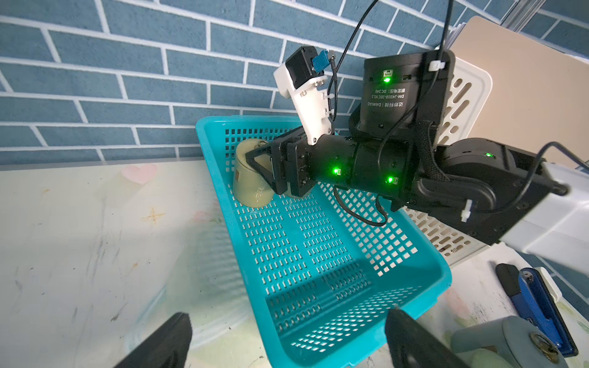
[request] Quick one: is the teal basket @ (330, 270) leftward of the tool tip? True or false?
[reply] False.
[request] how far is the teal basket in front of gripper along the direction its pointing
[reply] 19.0 centimetres.
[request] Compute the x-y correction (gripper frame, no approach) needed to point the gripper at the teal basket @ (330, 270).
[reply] Right by 7.0 centimetres; down by 16.9 centimetres.
